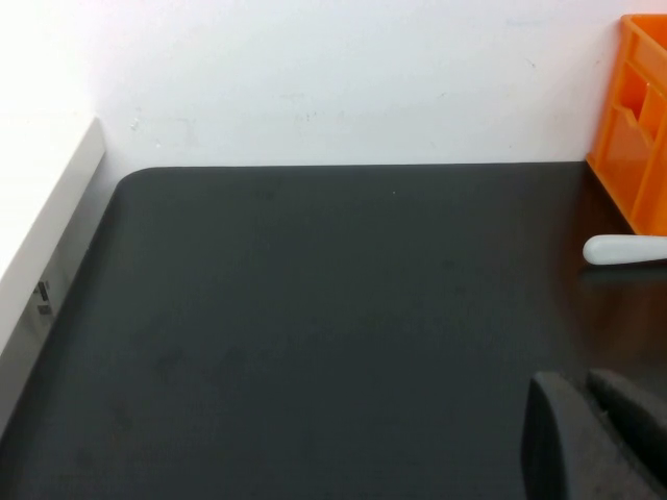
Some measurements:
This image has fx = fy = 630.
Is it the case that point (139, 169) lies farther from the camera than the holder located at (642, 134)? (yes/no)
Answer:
yes
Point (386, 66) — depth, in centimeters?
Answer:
51.8
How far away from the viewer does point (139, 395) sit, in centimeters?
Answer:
36.3
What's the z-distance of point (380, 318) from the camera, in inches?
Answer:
16.2
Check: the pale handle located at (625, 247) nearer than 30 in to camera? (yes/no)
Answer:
yes
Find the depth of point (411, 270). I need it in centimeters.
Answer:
45.0
